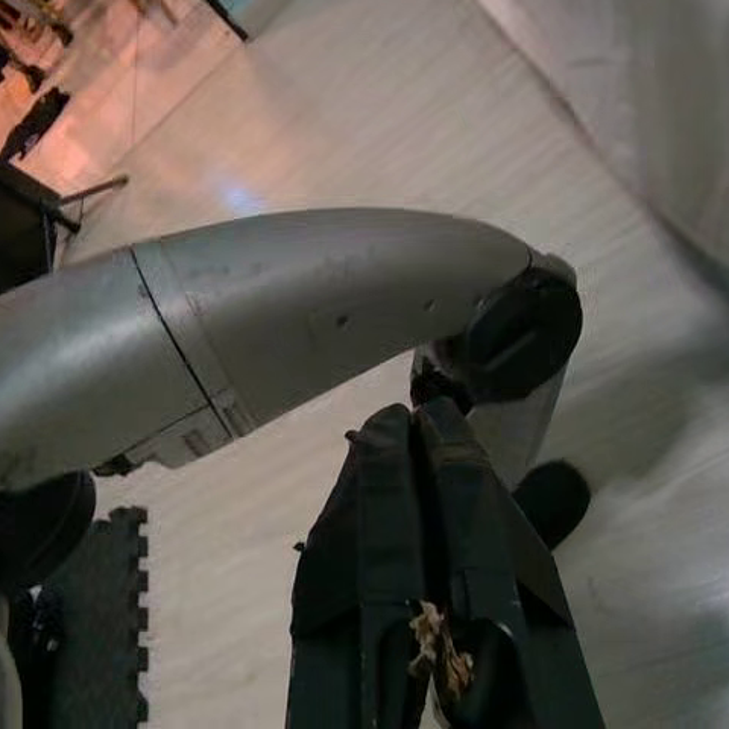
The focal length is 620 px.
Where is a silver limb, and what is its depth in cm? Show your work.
Position in the image: (248, 334)
Edges: (176, 232), (230, 440)
Size in pixels = √((230 − 176)² + (440 − 232)²) = 215 px
Physical size ≈ 8.0 cm
Distance = focal length × physical size / size in pixels = 620 × 8.0 / 215 = 23.1 cm
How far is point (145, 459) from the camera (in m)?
0.223
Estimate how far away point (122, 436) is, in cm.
21.2
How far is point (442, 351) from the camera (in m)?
0.306
